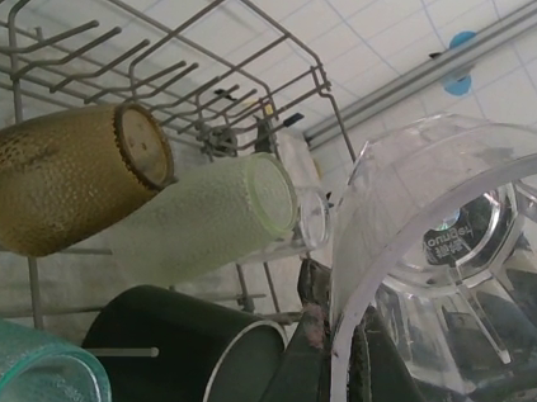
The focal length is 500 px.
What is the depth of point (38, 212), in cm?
23.7
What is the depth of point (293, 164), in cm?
76.9
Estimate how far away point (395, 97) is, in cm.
85.4
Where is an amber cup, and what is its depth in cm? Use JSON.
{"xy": [55, 173], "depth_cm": 23.6}
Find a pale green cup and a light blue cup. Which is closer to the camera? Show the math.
Pale green cup: pixel (201, 216), depth ≈ 31.9 cm
Light blue cup: pixel (4, 395), depth ≈ 16.4 cm
Depths: 16.4 < 31.9
Closer to the camera: light blue cup
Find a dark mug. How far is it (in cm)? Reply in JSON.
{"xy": [182, 363], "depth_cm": 25.8}
